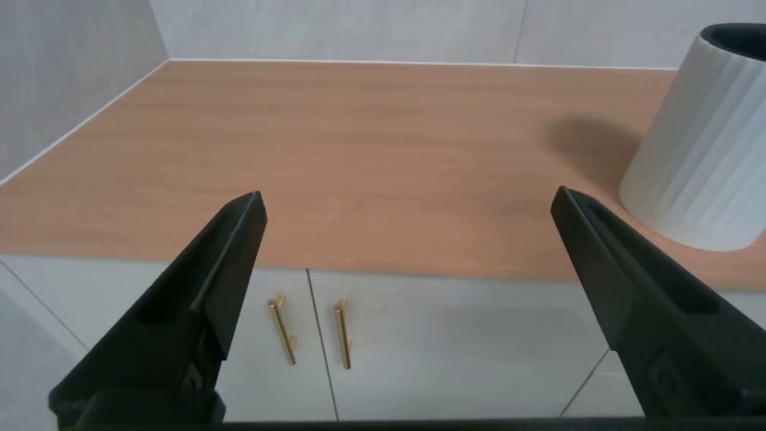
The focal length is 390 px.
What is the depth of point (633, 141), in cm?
61.1
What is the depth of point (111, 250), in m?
0.44
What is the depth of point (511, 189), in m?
0.51
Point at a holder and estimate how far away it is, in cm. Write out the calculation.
Pixel: (706, 145)
Opposite edges: (692, 43), (692, 246)
Apparent span = 246 − 43 = 203 px
Real span ≈ 21.1 cm
Distance from the camera = focal length × real span ÷ apparent span = 390 × 21.1 ÷ 203 = 40.5 cm
